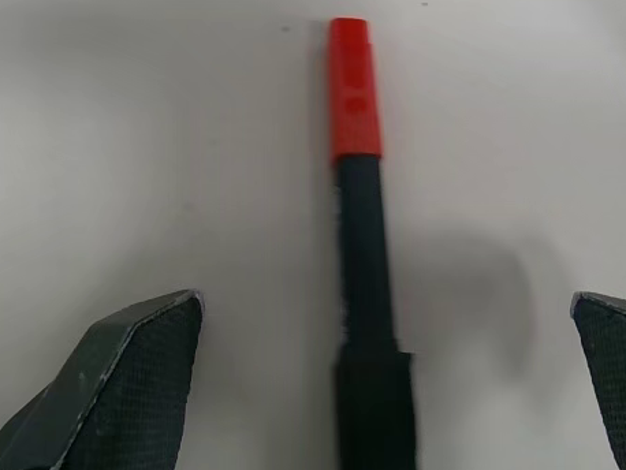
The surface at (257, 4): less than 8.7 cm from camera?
nope

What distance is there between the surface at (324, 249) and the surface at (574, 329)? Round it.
6 cm

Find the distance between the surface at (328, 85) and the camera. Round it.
12 cm

